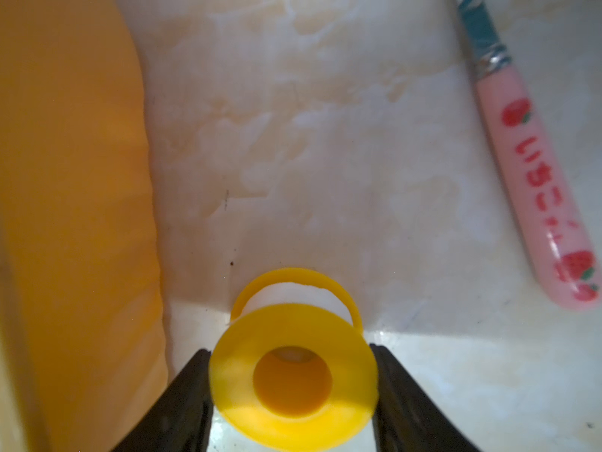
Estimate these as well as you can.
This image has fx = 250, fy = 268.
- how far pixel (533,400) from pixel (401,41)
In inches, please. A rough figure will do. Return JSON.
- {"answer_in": 6}
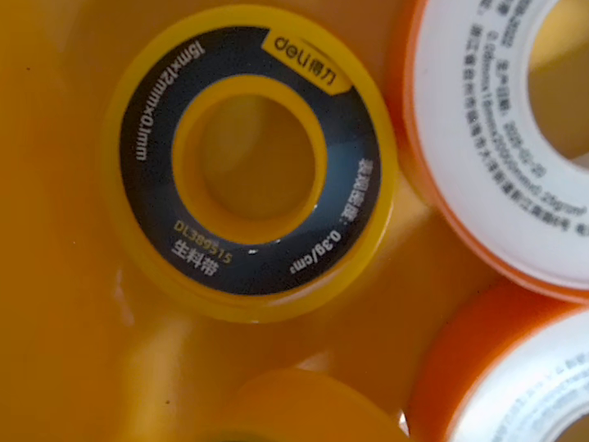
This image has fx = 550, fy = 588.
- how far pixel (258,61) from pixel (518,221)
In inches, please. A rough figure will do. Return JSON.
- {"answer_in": 2}
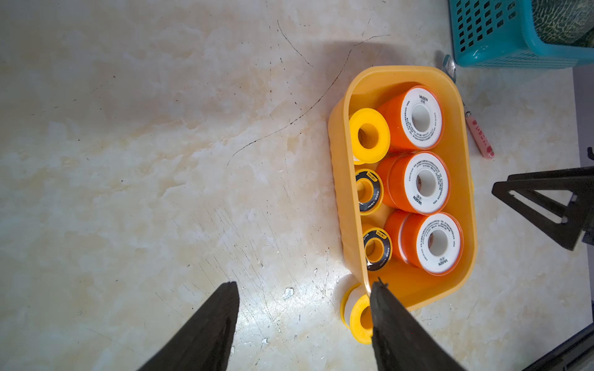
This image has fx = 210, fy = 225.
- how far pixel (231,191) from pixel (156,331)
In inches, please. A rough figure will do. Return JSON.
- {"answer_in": 6}
